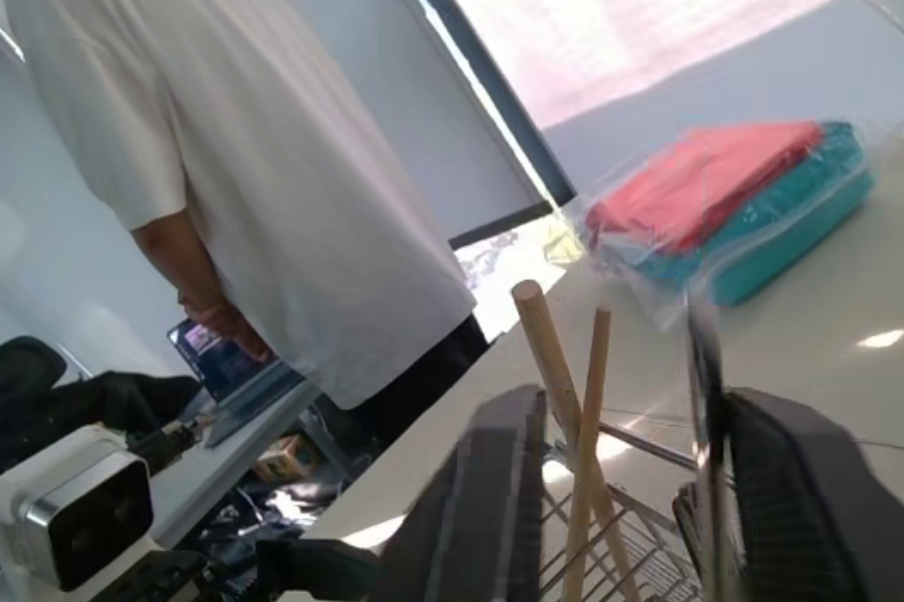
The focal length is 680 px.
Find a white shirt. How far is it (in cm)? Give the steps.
Location: (214, 171)
Endpoints: (140, 247), (352, 88)
Span in the image = √((352 - 140)² + (247 - 88)²) = 265 px
True span ≈ 39.6 cm
Distance from the camera = focal length · true span / span in the image = 680 · 39.6 / 265 = 101.6 cm
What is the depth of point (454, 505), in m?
0.070
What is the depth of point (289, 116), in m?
0.936
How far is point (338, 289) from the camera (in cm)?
100.0
